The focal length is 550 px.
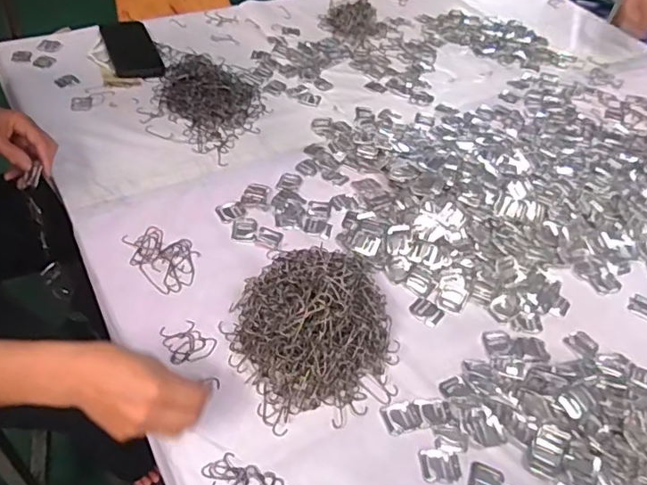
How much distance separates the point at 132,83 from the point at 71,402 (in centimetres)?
60.1

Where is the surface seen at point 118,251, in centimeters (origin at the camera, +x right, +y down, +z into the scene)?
(-24.7, 1.1, 62.3)

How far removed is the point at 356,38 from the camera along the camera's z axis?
1.069 metres

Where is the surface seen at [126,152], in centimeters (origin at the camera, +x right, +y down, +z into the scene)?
(-28.3, -12.7, 74.7)

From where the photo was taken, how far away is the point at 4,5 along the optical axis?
54.51 inches

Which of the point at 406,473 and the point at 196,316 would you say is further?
the point at 196,316

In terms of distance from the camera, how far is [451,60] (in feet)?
3.527

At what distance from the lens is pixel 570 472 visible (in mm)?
542

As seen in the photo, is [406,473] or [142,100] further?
[142,100]

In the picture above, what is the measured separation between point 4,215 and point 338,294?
472mm

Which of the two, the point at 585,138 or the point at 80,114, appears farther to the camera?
the point at 585,138

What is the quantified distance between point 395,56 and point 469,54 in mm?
151

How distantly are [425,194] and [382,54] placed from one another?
418 mm

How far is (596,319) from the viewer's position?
70.1 centimetres

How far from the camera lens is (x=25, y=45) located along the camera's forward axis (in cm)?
88.9

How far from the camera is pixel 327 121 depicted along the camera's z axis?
873 mm

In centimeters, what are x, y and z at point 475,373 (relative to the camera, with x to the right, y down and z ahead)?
(15.7, 14.1, 60.6)

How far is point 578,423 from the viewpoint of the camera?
57.2cm

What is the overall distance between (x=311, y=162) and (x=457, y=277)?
0.879 ft

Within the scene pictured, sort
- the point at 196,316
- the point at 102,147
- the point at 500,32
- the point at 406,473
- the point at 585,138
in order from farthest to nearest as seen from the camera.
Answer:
1. the point at 500,32
2. the point at 585,138
3. the point at 102,147
4. the point at 196,316
5. the point at 406,473

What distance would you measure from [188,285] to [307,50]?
0.577 m

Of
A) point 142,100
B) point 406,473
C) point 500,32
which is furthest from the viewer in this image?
point 500,32

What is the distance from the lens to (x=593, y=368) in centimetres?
62.5
